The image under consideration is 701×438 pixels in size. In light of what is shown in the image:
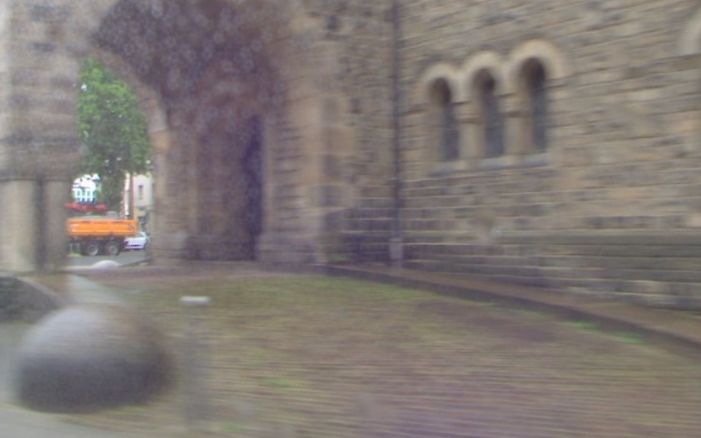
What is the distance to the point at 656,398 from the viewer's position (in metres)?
6.94

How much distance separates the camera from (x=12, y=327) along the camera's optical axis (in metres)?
11.4

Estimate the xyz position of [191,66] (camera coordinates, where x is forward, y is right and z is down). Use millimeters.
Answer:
(18774, -3364, -3093)

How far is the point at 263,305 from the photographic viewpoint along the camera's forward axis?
11.8 m

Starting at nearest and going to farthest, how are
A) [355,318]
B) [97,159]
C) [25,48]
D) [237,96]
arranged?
1. [355,318]
2. [25,48]
3. [237,96]
4. [97,159]

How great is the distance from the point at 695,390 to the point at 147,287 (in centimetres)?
814

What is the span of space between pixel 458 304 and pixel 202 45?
8475 millimetres

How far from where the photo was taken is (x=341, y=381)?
7610 millimetres

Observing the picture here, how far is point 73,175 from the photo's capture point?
1306cm

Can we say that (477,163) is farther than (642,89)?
Yes

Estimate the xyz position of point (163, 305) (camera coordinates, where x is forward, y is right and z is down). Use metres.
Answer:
(11.28, -2.40, 1.06)

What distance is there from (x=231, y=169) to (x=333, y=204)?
4535 millimetres

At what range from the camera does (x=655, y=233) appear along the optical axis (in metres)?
12.3

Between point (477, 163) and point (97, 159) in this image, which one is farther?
point (97, 159)

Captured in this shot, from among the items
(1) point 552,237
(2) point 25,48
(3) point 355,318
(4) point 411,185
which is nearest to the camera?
(3) point 355,318

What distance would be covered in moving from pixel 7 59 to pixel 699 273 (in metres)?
9.78

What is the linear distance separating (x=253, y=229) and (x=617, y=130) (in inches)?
349

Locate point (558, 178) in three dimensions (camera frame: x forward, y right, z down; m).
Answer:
(13.72, 3.13, -0.59)

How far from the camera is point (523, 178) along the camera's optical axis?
14.2 m

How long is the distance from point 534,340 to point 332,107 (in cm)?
733

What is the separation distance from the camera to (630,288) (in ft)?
41.2

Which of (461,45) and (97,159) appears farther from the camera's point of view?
(97,159)

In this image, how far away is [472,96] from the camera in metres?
15.3
